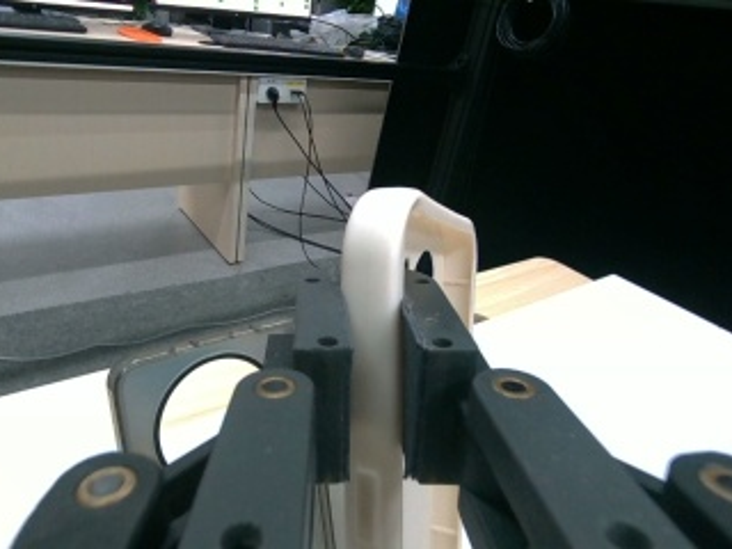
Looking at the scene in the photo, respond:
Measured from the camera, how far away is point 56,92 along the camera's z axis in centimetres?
124.0

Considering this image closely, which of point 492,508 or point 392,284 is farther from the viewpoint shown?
point 392,284

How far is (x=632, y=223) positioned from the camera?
1213 mm

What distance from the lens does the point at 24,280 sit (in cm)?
152.4

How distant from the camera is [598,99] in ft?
4.007

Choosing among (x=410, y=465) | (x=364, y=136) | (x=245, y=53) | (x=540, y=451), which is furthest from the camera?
(x=364, y=136)

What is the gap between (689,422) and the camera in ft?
1.441

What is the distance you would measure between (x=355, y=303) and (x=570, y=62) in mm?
1356

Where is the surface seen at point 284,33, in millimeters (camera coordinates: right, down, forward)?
(-304, -896, 1820)

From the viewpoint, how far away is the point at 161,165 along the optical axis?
1.501 m

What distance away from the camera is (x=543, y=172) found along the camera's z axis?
53.13 inches

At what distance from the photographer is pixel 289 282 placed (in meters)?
1.787

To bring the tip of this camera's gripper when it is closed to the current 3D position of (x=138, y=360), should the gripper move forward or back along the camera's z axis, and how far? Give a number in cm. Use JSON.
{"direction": "forward", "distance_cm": 5.1}

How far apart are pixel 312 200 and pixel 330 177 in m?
0.222

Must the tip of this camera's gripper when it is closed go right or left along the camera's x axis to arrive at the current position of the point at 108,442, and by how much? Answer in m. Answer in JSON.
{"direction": "left", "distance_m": 0.178}

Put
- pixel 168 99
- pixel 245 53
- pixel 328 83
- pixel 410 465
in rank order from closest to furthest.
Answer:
pixel 410 465, pixel 245 53, pixel 168 99, pixel 328 83

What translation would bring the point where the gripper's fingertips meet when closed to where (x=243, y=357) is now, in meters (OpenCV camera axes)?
(-0.047, 0.025, 0.078)

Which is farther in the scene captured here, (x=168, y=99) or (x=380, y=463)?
(x=168, y=99)

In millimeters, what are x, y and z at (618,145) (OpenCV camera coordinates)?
(584, -301, 1207)

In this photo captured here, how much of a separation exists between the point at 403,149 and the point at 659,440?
1.205 meters

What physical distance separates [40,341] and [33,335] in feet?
0.134

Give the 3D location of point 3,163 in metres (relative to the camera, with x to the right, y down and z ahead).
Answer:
(-0.982, -0.301, 1.254)

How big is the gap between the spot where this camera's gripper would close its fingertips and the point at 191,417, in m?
0.284

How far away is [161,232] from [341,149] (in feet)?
2.646

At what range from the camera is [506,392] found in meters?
0.072

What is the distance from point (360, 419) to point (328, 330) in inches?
0.85
